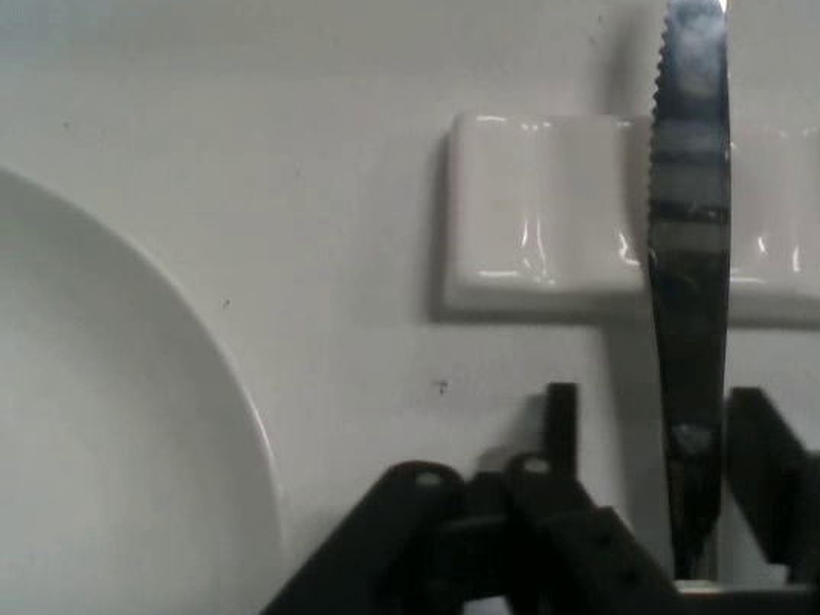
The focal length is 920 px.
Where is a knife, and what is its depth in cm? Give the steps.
Position in the image: (690, 284)
Edge pixels: (651, 284), (729, 284)
Size in the image = 729 - 651 = 78 px
True size: about 1.6 cm
Distance = focal length * true size / size in the image = 920 * 1.6 / 78 = 18.9 cm
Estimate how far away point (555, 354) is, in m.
0.215
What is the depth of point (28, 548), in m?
0.195
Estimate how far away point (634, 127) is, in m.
0.210
